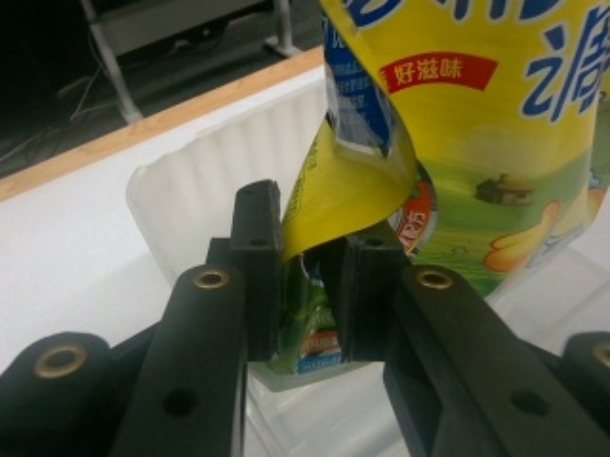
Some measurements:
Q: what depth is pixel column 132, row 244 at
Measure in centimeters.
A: 27.2 centimeters.
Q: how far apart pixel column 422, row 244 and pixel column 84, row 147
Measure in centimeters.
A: 37.9 centimeters.
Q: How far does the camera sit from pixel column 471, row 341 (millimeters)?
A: 62 millimeters.
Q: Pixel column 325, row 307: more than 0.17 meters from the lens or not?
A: No.
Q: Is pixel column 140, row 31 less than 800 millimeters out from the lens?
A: No.
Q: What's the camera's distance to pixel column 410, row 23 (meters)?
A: 0.079 meters.
